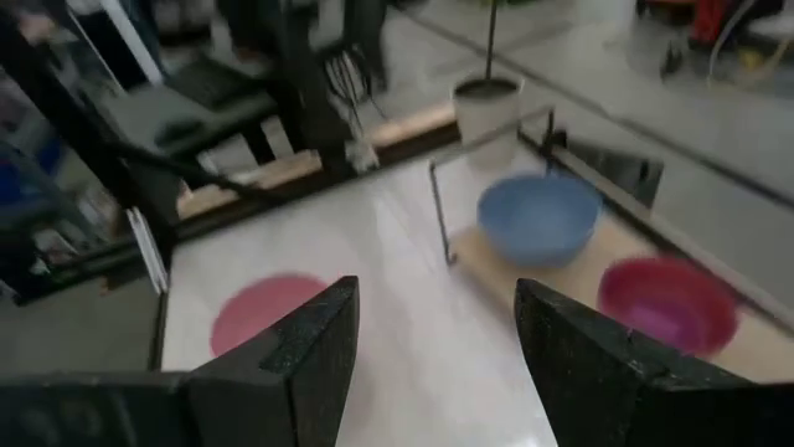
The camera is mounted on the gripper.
Find which of the blue bowl at pixel column 539, row 211 and the red bowl at pixel column 660, row 296 lies farther from the camera. Answer: the blue bowl
Is the blue bowl at pixel column 539, row 211 small enough across to fit a 0.08 meters opening? Answer: no
